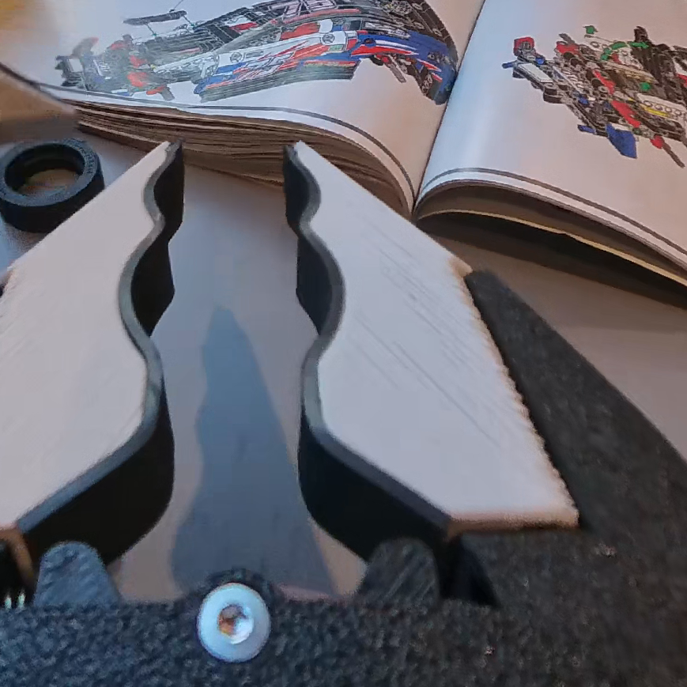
Prompt: For my depth test, please say which of the point at <236, 344> and the point at <309, 265> is the farther object.
Response: point at <236, 344>

Prompt: The point at <175, 111> farther than the point at <326, 266> by in m?
Response: 0.137

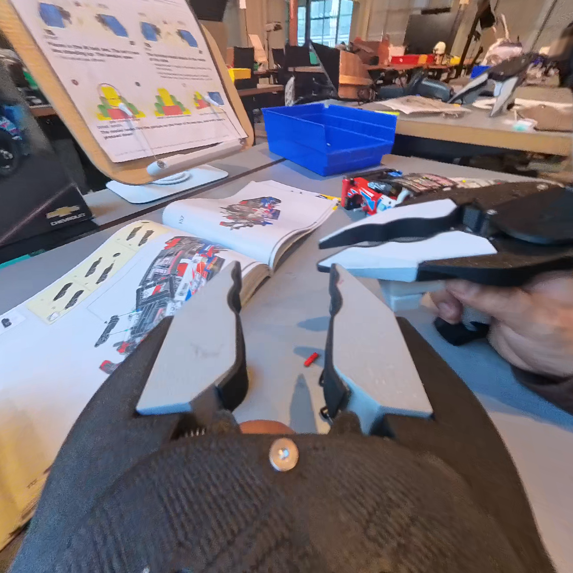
Prompt: For my depth test, please say which of the tilted wooden stand @ <229, 87> and the point at <401, 284> is the farther object.
Response: tilted wooden stand @ <229, 87>

Prompt: The point at <374, 188> farther than the point at <171, 372> by in m?
Response: 0.298

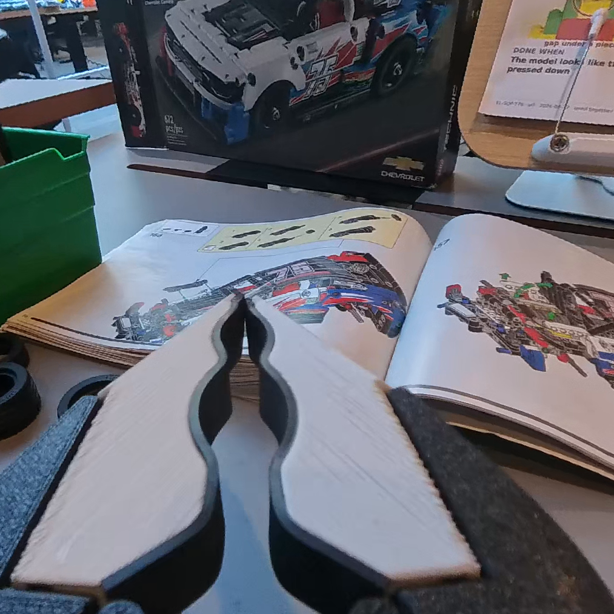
Prompt: For my depth test, please say which of the open instruction booklet @ <612, 398> and the point at <60, 50> is the farther object.
Response: point at <60, 50>

Prompt: The point at <10, 63> farther than the point at <556, 594> by in m?
Response: 0.229

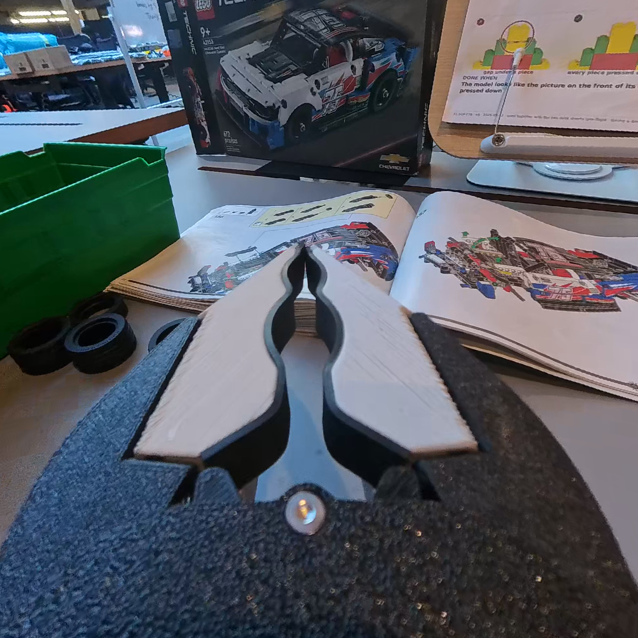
Prompt: For my depth test, please say which of the green bin @ <20, 251> and the stand @ <584, 182> is the farther object.
Response: stand

Prompt: The point at <484, 222> farther than the booklet @ <527, 310> by in m?
Response: 0.067

